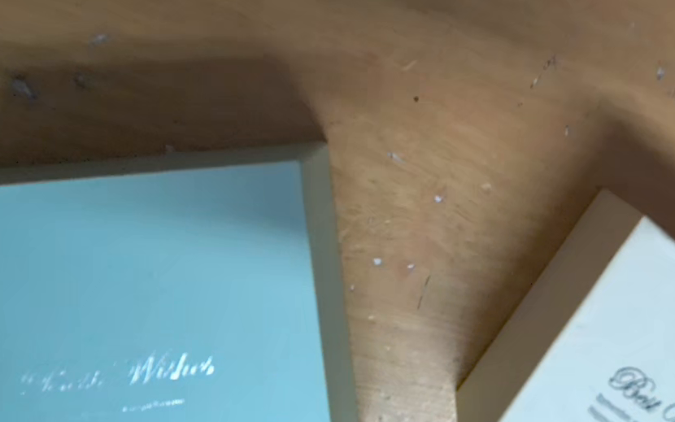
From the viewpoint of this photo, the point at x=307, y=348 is 14.6cm away.
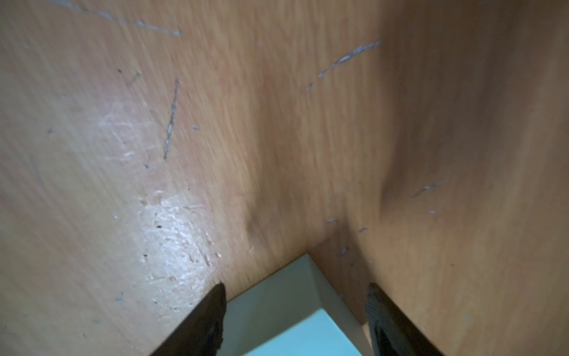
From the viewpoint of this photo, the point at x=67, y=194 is 9.7cm away.
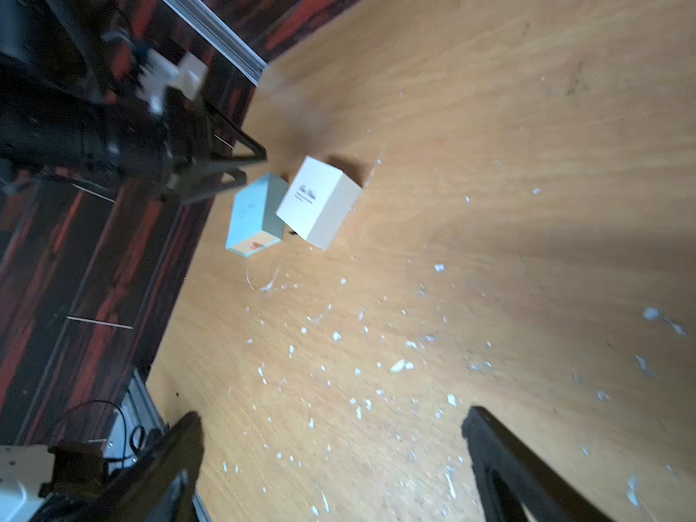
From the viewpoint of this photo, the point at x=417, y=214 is 27.1cm away.
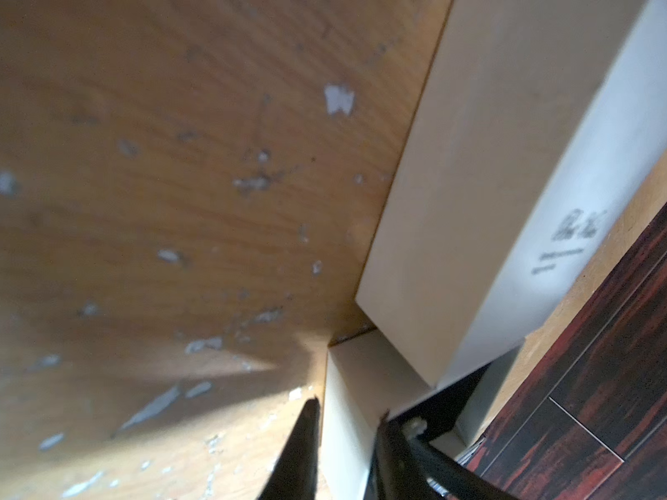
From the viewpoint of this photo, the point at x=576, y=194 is 6.1cm away.
